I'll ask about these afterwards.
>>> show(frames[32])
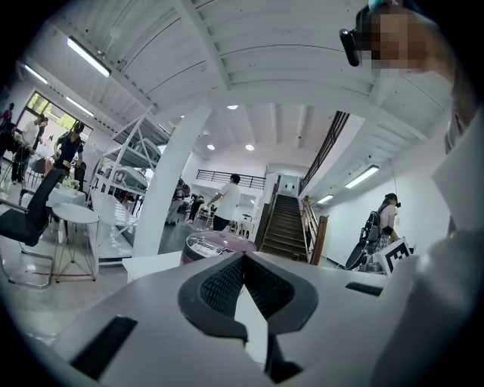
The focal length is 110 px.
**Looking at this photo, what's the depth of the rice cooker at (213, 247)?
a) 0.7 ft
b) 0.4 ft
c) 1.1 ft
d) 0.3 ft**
c)

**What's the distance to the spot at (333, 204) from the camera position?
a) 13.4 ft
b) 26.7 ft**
a)

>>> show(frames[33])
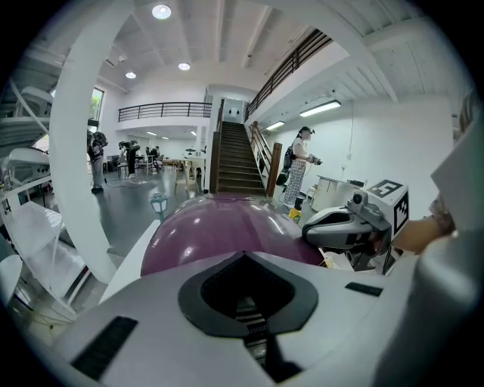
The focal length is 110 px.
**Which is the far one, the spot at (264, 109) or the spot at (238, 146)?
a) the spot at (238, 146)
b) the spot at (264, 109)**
a)

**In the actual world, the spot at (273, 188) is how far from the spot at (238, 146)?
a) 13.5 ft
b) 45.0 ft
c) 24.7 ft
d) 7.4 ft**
d)

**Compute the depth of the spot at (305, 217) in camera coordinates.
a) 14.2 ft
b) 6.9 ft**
b)

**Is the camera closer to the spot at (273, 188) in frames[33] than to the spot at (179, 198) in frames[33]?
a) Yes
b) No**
b)

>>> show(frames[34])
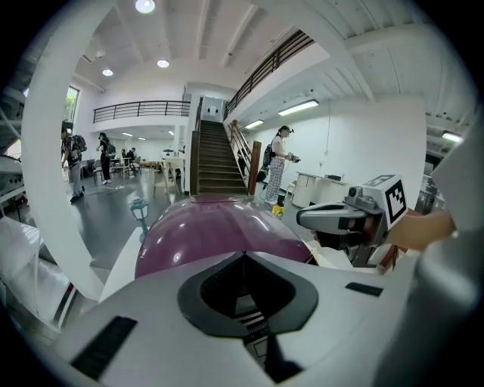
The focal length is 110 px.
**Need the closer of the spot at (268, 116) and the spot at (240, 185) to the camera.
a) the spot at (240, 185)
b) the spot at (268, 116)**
a)

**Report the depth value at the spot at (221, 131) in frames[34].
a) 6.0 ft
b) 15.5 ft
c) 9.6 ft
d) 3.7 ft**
b)

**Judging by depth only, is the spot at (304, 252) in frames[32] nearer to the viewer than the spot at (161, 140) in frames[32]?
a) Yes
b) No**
b)

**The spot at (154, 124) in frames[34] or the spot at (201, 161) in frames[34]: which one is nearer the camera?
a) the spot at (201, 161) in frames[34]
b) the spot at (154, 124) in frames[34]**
a)

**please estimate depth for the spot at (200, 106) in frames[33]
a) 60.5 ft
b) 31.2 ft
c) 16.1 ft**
c)

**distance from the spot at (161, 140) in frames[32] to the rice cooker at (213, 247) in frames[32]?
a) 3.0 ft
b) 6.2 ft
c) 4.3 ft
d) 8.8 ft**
b)

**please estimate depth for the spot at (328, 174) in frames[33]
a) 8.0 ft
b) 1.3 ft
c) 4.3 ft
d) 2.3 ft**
a)

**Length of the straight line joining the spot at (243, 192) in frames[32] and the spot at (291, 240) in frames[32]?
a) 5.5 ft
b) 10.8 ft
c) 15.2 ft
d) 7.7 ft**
c)

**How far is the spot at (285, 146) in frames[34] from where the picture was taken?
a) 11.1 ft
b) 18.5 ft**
a)

